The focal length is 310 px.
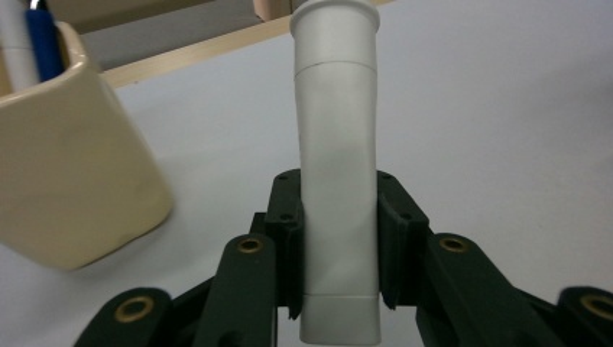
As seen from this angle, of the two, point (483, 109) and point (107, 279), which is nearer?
point (107, 279)

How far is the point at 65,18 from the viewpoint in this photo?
1246mm

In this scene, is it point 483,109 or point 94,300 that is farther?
point 483,109

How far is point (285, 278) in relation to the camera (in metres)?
0.077

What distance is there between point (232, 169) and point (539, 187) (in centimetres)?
21.9

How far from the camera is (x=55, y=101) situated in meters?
0.128

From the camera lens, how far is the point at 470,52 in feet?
1.106

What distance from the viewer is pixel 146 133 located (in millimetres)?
281

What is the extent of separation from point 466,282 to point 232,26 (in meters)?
2.194

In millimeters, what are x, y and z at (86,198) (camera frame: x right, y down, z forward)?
(-114, 13, 160)

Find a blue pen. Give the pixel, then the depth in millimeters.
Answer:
(44, 39), 160 millimeters

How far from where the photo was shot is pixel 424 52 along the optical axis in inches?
13.36

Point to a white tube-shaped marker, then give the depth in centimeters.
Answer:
(339, 166), 7.5 centimeters

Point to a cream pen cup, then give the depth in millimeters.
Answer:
(65, 174), 147 millimeters

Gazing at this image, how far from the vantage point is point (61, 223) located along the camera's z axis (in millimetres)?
162

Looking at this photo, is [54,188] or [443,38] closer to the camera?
[54,188]

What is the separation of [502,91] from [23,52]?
13.77 inches

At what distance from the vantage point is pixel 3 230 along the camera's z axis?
0.486 ft

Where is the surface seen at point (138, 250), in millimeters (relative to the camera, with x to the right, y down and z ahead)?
(-108, 49, 200)

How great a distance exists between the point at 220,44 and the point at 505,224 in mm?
398
